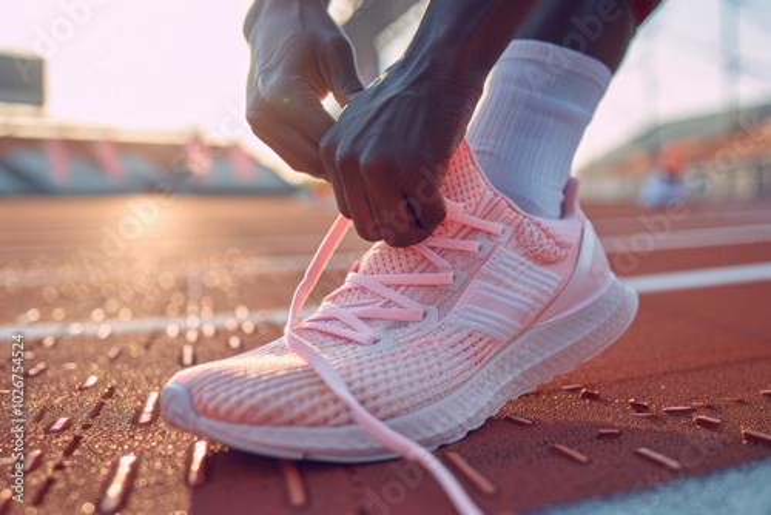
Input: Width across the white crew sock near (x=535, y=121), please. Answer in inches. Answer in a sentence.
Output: The physical width of the white crew sock near (x=535, y=121) comes out to 2.9in.
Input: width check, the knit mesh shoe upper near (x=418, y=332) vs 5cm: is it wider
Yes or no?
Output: Yes.
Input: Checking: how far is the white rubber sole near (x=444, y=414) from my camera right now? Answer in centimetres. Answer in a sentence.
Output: From where the picture was taken, the white rubber sole near (x=444, y=414) is about 47.1cm away.
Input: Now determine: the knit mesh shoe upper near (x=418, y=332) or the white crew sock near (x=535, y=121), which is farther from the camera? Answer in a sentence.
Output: Comparing the white crew sock near (x=535, y=121) and the knit mesh shoe upper near (x=418, y=332), the more distant object is the white crew sock.
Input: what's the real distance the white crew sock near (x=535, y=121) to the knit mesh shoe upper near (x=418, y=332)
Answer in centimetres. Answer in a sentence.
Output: The straight-line distance between the white crew sock near (x=535, y=121) and the knit mesh shoe upper near (x=418, y=332) is 19.1cm.
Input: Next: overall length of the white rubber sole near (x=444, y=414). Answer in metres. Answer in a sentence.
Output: Along its longest axis, the white rubber sole near (x=444, y=414) measures 0.264m.
